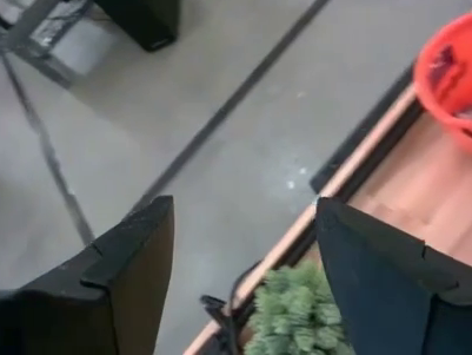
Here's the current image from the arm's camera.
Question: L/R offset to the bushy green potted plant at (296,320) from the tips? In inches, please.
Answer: 3.0 inches right

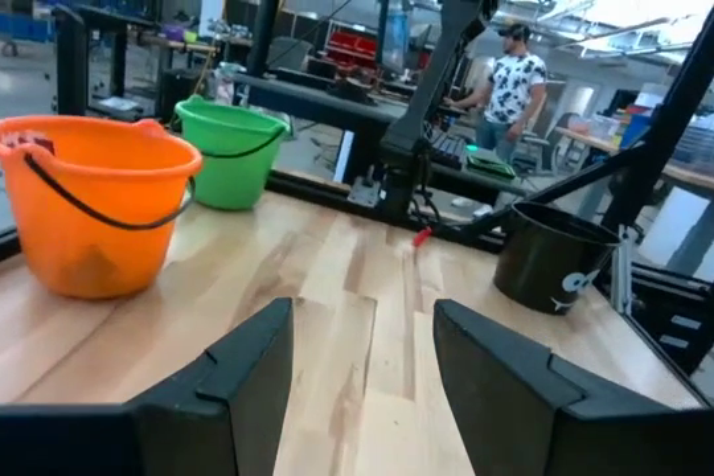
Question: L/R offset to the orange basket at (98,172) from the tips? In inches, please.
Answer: 6.8 inches left

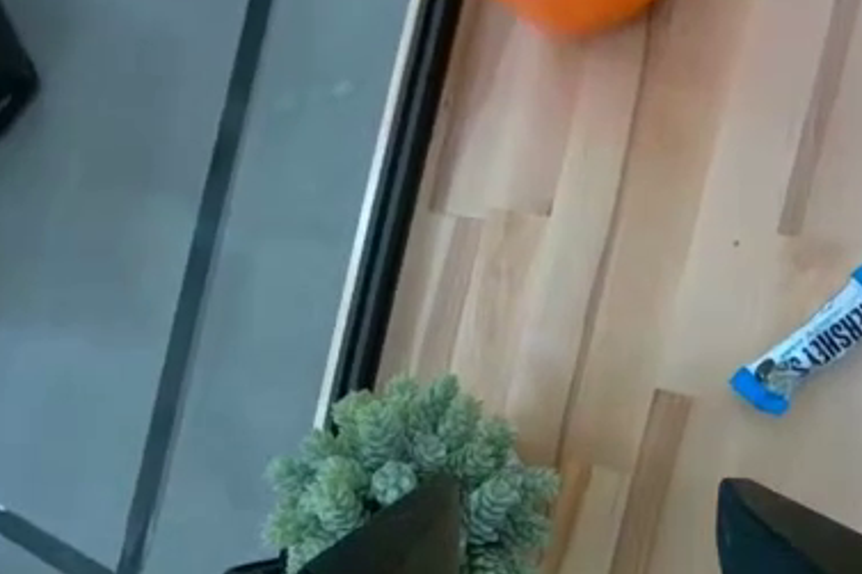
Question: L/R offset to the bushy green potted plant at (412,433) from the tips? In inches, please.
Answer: 2.6 inches left

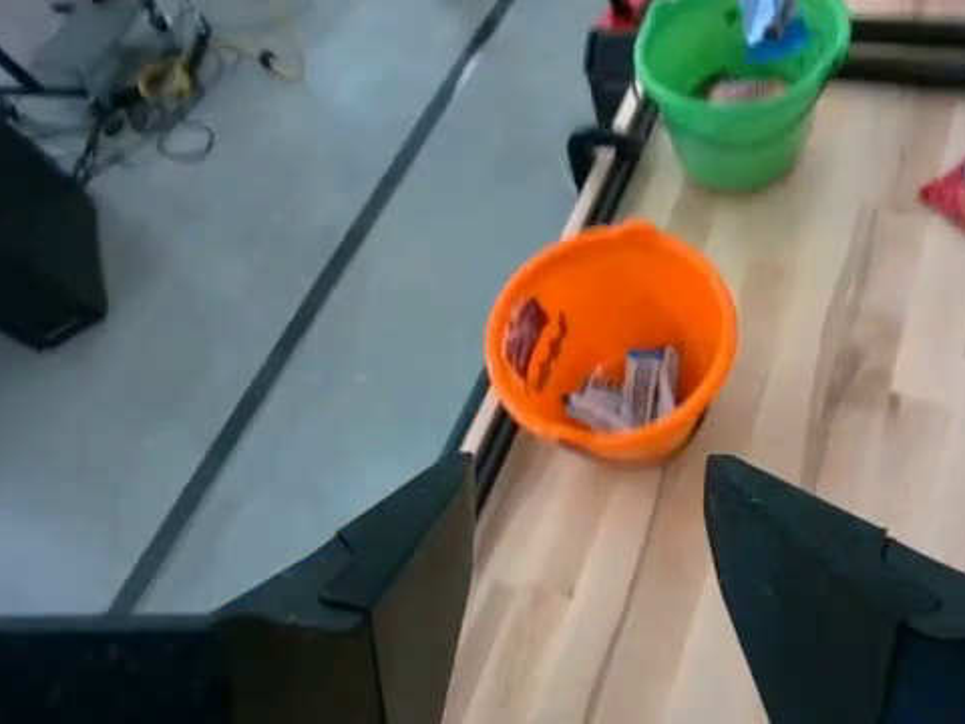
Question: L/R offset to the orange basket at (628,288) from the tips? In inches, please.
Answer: 2.5 inches right

